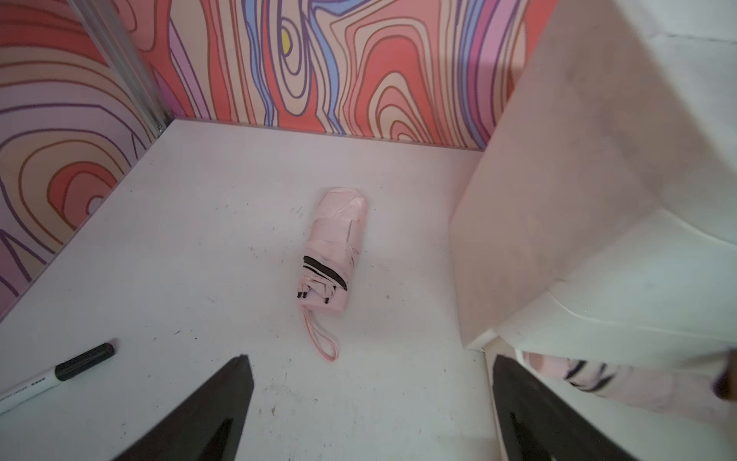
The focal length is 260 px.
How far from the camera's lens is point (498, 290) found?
0.227 metres

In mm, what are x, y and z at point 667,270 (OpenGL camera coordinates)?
(136, -19, -118)

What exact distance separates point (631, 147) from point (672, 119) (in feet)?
0.055

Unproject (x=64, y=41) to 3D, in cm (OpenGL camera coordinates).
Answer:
(-42.6, 24.0, -35.8)

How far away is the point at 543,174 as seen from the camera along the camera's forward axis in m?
0.180

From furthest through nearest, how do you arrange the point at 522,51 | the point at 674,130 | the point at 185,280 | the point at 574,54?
the point at 522,51 → the point at 185,280 → the point at 574,54 → the point at 674,130

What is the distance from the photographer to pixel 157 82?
18.63 inches

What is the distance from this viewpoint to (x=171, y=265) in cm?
32.1

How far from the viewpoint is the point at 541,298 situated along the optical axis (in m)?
0.175

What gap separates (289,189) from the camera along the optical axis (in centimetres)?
40.7

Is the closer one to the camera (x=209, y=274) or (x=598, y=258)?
(x=598, y=258)

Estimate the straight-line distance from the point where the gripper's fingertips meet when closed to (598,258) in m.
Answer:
0.130

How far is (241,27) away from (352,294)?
0.420m

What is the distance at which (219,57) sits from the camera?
436 mm

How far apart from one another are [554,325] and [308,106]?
484 mm

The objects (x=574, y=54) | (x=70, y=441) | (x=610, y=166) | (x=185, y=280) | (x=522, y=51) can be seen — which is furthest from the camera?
(x=522, y=51)

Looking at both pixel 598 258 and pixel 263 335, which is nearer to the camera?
pixel 598 258

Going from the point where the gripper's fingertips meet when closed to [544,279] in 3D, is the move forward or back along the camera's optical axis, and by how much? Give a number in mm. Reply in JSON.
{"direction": "forward", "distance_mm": 75}

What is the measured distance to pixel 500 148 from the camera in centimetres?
24.8

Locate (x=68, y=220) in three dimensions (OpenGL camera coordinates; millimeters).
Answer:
(-450, 9, -383)

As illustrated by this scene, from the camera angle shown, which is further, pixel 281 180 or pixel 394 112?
pixel 394 112

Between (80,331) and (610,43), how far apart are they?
495 millimetres

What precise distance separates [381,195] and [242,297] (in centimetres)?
23.7

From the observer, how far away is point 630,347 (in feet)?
0.588

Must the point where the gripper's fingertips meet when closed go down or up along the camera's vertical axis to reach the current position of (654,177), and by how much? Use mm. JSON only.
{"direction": "up", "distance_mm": 70}

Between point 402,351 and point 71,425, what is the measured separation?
30.8 centimetres

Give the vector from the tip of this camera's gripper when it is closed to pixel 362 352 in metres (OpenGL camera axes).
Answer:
(-0.009, -0.078, -0.185)
